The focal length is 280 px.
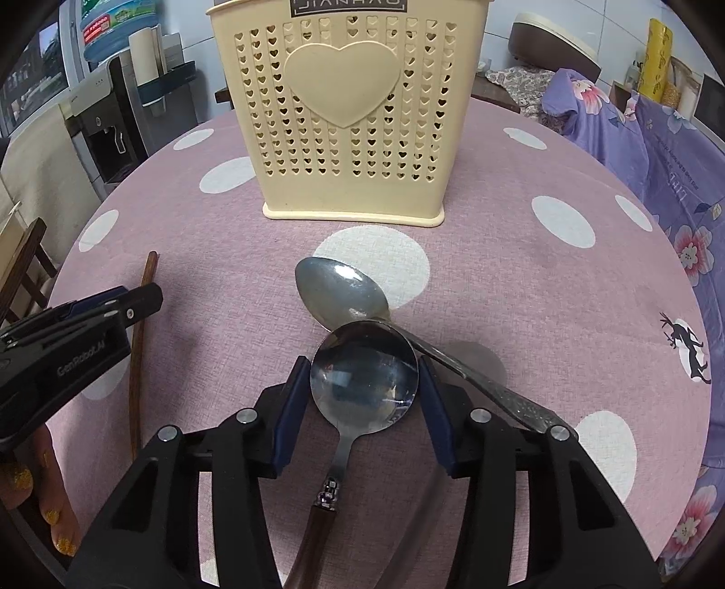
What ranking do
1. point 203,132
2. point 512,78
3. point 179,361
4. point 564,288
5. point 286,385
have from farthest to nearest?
point 512,78
point 203,132
point 564,288
point 179,361
point 286,385

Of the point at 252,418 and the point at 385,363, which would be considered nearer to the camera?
the point at 252,418

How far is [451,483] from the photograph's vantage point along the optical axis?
95 mm

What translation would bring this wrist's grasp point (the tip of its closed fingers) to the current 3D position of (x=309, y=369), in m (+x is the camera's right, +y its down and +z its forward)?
(-0.024, -0.004, -0.016)

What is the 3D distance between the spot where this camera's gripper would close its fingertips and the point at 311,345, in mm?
30

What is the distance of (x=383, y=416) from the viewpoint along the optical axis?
107 millimetres

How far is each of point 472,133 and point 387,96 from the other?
246 mm

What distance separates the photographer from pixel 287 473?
0.10 meters

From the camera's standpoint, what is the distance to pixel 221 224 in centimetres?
19.2

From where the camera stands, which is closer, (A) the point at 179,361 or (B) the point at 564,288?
(A) the point at 179,361

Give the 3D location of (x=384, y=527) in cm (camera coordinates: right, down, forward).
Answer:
(0.9, 9.8, 8.5)

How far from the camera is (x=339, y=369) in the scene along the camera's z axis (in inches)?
4.32

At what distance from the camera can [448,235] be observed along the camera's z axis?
0.594 ft

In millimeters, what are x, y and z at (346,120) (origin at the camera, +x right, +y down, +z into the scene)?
(-9, -91, 128)

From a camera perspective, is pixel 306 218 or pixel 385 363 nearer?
pixel 385 363

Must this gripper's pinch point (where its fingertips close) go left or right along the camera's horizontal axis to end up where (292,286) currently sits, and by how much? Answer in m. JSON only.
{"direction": "left", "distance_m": 0.042}

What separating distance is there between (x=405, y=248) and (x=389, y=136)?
70mm

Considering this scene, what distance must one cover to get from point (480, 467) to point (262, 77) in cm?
18.5

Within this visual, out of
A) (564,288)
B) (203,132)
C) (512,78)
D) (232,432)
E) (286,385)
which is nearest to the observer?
(232,432)

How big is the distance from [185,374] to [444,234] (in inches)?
7.18

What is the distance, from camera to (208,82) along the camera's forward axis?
576 millimetres

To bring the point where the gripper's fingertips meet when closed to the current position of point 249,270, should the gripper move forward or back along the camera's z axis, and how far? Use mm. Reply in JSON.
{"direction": "forward", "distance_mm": 35}

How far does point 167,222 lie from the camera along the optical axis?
199 millimetres

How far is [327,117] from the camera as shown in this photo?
12.7cm

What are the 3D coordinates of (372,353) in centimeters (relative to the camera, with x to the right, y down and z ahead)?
(0.4, 2.4, 10.9)

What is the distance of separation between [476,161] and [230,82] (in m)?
0.24

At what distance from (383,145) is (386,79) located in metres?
0.04
